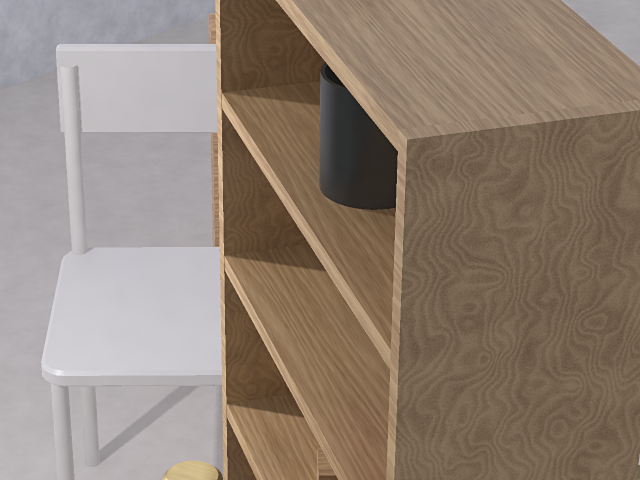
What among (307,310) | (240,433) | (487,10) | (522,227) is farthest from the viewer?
(240,433)

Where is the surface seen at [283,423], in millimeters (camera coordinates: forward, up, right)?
(1583, -161, -32)

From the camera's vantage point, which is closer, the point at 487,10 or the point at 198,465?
the point at 487,10

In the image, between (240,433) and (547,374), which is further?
(240,433)

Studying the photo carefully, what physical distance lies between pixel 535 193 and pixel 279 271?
0.468m

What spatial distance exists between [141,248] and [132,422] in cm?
47.9

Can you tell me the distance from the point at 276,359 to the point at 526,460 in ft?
0.961

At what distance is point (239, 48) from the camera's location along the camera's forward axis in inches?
57.13

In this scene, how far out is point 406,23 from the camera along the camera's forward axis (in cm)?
119.3

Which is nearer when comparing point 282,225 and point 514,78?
point 514,78

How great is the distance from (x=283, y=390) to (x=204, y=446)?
74.28 inches

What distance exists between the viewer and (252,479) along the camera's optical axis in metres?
1.657

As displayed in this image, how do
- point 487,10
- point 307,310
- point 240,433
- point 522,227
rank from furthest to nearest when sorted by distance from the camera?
point 240,433, point 307,310, point 487,10, point 522,227

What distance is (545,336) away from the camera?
1.132 meters

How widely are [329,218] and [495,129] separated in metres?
0.249

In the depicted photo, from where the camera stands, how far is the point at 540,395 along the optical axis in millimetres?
1153

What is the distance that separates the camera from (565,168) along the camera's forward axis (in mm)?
1077

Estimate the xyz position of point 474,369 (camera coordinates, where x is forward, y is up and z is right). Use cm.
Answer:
(112.7, -8.1, 9.7)

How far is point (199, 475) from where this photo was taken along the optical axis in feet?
5.145

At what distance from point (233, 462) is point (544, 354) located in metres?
0.565

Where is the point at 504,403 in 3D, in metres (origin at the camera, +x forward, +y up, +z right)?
(1.147, -0.104, 0.118)

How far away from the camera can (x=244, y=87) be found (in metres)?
1.469

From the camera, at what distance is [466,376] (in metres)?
1.127
